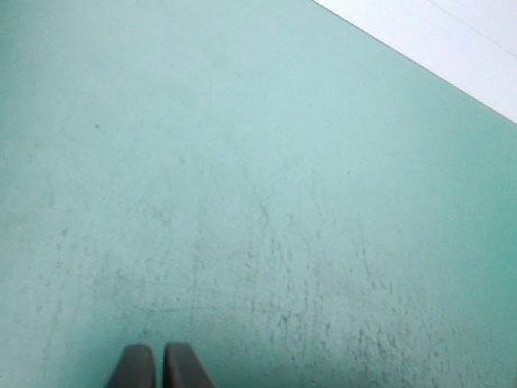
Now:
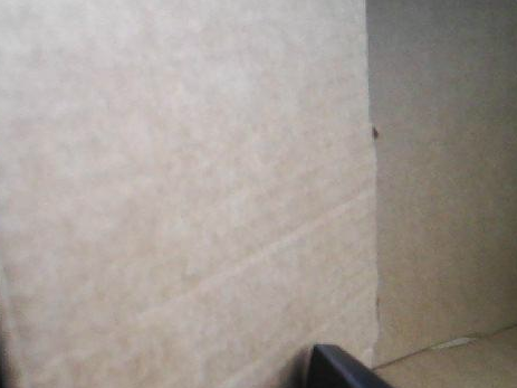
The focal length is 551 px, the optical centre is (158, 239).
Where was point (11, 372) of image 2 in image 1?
moved
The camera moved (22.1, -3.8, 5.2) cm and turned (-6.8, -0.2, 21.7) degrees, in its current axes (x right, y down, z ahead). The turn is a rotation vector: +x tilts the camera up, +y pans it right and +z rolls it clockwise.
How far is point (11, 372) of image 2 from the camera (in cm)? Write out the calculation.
Match in image 1: it moved, so can't triangulate
Depth ≈ 7.7 cm
